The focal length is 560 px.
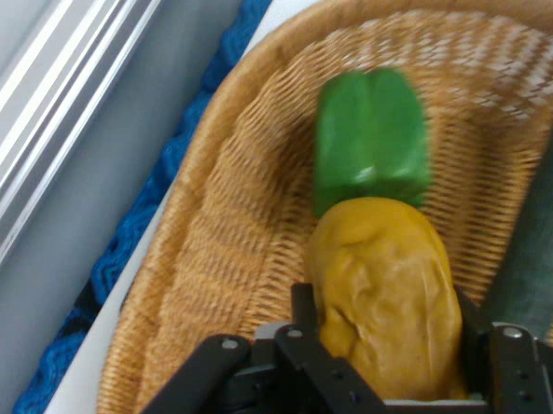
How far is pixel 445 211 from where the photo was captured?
1.122ft

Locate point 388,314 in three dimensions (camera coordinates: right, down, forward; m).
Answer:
(0.030, 0.029, 0.150)

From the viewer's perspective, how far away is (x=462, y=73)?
0.349 meters

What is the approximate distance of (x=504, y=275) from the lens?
0.259 meters

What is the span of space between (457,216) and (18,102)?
1.077 feet

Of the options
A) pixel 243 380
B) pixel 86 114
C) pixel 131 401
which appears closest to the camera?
pixel 243 380

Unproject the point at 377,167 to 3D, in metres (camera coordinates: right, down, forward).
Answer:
(0.053, -0.021, 0.294)

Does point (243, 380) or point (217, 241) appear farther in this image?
point (217, 241)

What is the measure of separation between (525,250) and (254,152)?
6.48 inches

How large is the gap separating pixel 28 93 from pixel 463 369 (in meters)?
0.393

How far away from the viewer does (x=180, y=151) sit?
674 millimetres

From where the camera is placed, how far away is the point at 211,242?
12.92 inches

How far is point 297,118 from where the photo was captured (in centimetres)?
35.7

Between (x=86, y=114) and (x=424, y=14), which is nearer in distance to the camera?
(x=424, y=14)

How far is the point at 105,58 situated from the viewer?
0.479 metres

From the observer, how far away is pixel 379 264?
0.509 ft

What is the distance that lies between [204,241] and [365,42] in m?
0.158

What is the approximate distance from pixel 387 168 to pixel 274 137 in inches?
3.40

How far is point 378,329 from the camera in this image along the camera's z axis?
0.149 m

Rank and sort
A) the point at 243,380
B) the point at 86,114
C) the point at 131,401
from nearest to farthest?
1. the point at 243,380
2. the point at 131,401
3. the point at 86,114

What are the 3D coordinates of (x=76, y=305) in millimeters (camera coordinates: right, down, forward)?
(-238, 117, 676)

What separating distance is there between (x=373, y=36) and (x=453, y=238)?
133 millimetres

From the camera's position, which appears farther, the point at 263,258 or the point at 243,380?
the point at 263,258
